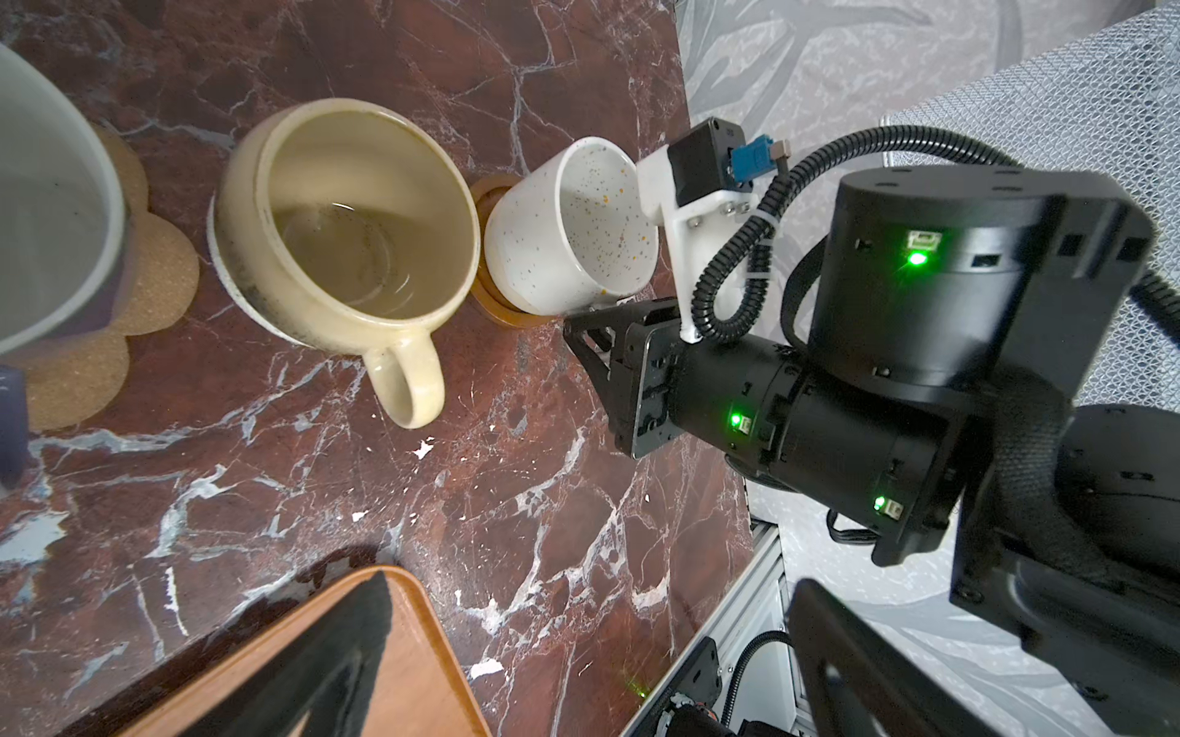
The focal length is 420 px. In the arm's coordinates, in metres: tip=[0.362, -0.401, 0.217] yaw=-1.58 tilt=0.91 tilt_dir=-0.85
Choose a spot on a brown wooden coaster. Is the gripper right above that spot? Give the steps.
Brown wooden coaster: pixel (490, 308)
Where the gripper would land: (338, 487)
Offset right in the picture ≈ 0.087 m
Offset up in the picture ≈ 0.109 m
Picture right, in the arm's axes = (cos(yaw), sin(yaw)) = (cos(-1.58), sin(-1.58)) = (-0.009, -1.000)
Picture up, in the arm's axes = (-sin(yaw), cos(yaw)) = (1.000, -0.009)
Move = offset right · picture right + offset up · picture up = 0.087 · (-0.009, -1.000) + 0.109 · (1.000, -0.009) = (0.108, -0.088) m
New position = tip + move = (0.362, -0.401) + (0.108, -0.088) = (0.470, -0.489) m
Length of the move = √(0.108² + (-0.088)²) = 0.139 m
Lined up (within 0.02 m)? 0.139 ≥ 0.02, so no
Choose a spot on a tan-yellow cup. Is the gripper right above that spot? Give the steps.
Tan-yellow cup: pixel (345, 223)
Where the gripper would land: (338, 487)
Offset right in the picture ≈ -0.006 m
Offset up in the picture ≈ 0.141 m
Picture right, in the arm's axes = (cos(yaw), sin(yaw)) = (cos(-1.58), sin(-1.58)) = (-0.009, -1.000)
Picture up, in the arm's axes = (-sin(yaw), cos(yaw)) = (1.000, -0.009)
Move = offset right · picture right + offset up · picture up = -0.006 · (-0.009, -1.000) + 0.141 · (1.000, -0.009) = (0.141, 0.005) m
New position = tip + move = (0.362, -0.401) + (0.141, 0.005) = (0.503, -0.396) m
Length of the move = √(0.141² + 0.005²) = 0.141 m
Lined up (within 0.02 m)? 0.141 ≥ 0.02, so no
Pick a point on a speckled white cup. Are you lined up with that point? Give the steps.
Speckled white cup: pixel (561, 235)
Where the gripper would land: (338, 487)
Offset right in the picture ≈ 0.076 m
Offset up in the picture ≈ 0.130 m
Picture right, in the arm's axes = (cos(yaw), sin(yaw)) = (cos(-1.58), sin(-1.58)) = (-0.009, -1.000)
Picture up, in the arm's axes = (-sin(yaw), cos(yaw)) = (1.000, -0.009)
Move = offset right · picture right + offset up · picture up = 0.076 · (-0.009, -1.000) + 0.130 · (1.000, -0.009) = (0.129, -0.077) m
New position = tip + move = (0.362, -0.401) + (0.129, -0.077) = (0.491, -0.478) m
Length of the move = √(0.129² + (-0.077)²) = 0.150 m
Lined up (within 0.02 m)? 0.150 ≥ 0.02, so no
